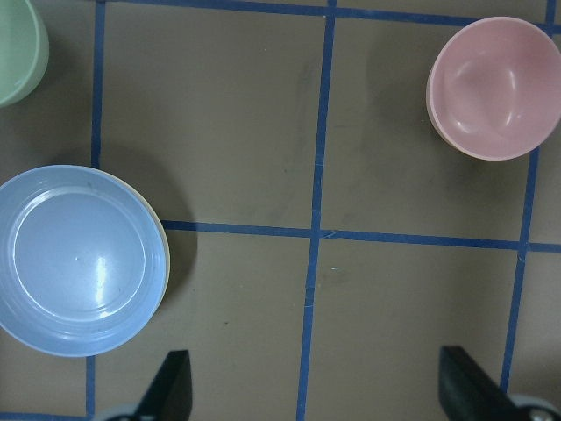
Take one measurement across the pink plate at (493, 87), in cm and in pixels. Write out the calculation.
Actual size: about 13.6 cm
Edges: (493, 17), (493, 160)
Apparent size = 160 - 17 = 143 px
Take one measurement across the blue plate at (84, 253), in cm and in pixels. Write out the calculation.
Actual size: about 20.3 cm
Edges: (84, 167), (84, 355)
Apparent size = 355 - 167 = 188 px
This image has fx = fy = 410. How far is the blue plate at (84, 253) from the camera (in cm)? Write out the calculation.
Distance from the camera = focal length * actual size / apparent size = 410 * 20.3 / 188 = 44.3 cm
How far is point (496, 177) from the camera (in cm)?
45.4
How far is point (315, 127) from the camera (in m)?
0.44
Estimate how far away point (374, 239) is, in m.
0.46
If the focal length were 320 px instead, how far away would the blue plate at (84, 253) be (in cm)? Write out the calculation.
Distance from the camera = focal length * actual size / apparent size = 320 * 20.3 / 188 = 34.6 cm
